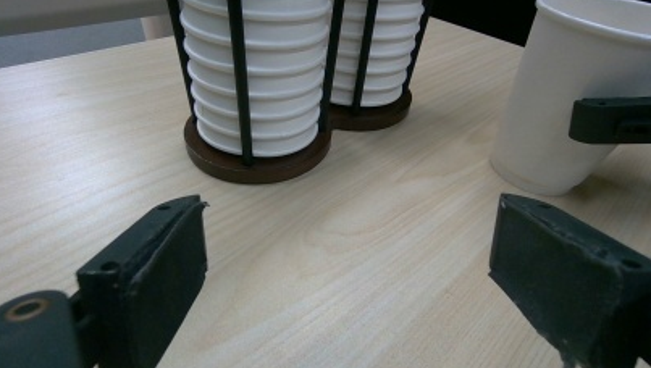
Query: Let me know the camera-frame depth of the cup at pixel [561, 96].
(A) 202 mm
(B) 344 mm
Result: (A) 202 mm
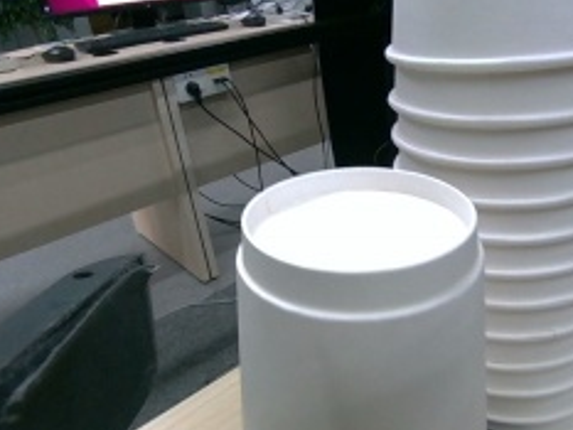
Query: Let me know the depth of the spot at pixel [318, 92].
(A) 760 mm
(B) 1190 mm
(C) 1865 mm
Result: (C) 1865 mm
